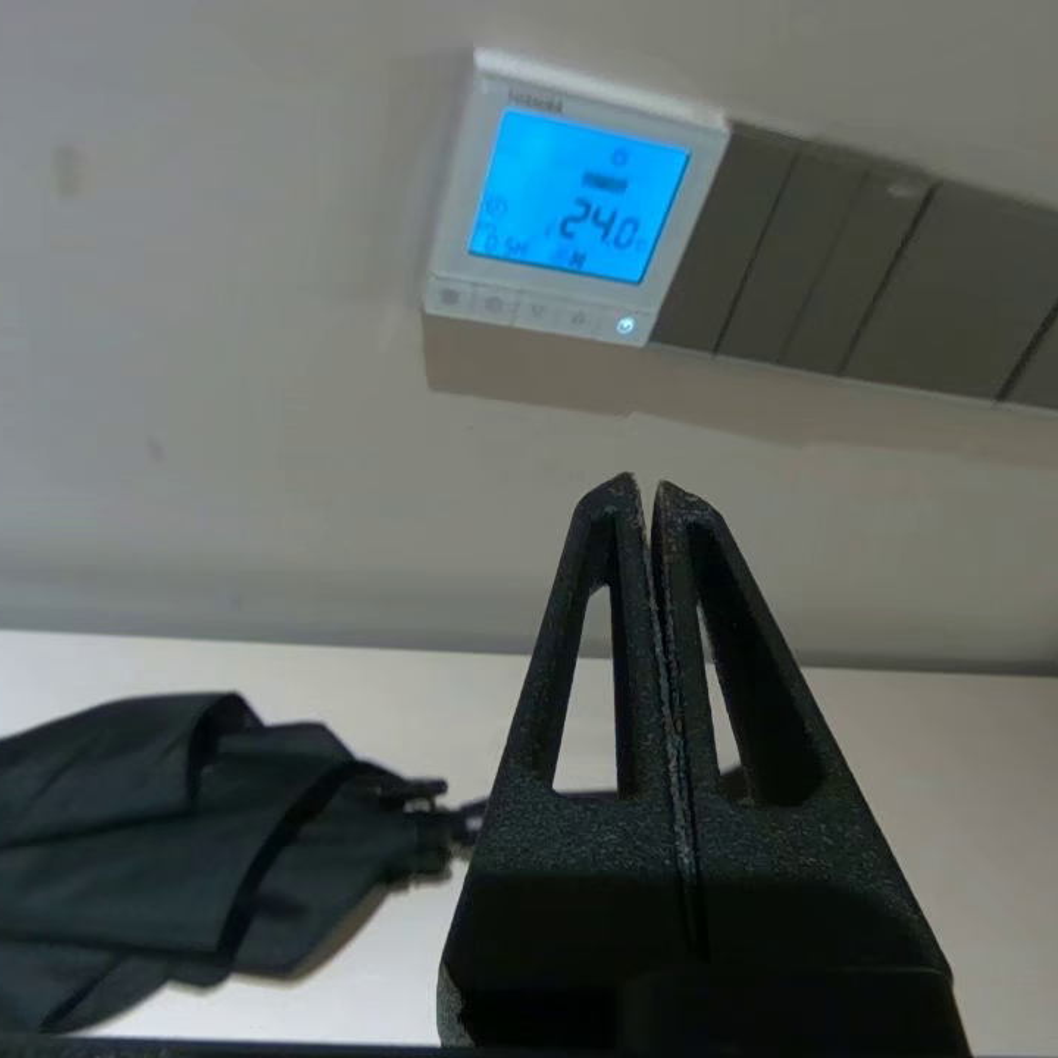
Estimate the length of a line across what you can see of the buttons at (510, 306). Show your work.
Physical size: about 8.4 cm
Endpoints: (424, 292), (650, 329)
Size in pixels = sqrt((650 - 424)^2 + (329 - 292)^2) = 229 px
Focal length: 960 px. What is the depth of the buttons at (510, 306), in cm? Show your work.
Distance = focal length * physical size / size in pixels = 960 * 8.4 / 229 = 35.2 cm
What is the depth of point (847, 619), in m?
0.526
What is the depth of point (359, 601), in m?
0.448
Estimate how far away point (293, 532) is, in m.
0.410
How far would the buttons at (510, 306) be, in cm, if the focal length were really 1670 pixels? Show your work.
Distance = focal length * physical size / size in pixels = 1670 * 8.4 / 229 = 61.3 cm
